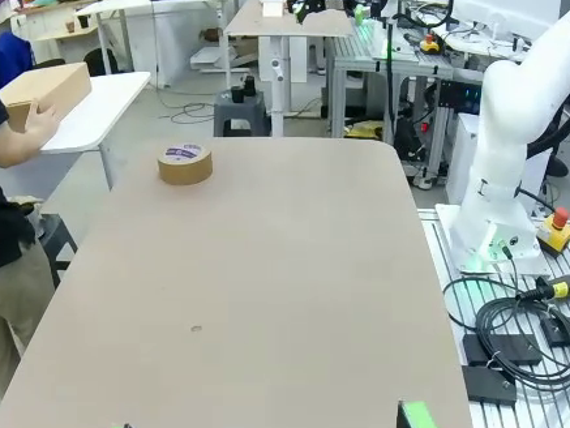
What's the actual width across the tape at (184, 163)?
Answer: Width-wise, the tape at (184, 163) comes in at 10.6 centimeters.
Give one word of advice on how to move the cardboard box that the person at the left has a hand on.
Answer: Carefully
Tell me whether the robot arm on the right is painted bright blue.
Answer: No, it's white.
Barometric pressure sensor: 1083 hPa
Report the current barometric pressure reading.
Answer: 1083 hPa
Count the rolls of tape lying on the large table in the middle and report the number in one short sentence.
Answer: There is one roll of tape on the table.
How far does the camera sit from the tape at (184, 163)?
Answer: From the viewpoint of this photo, the tape at (184, 163) is 89.5 centimeters away.
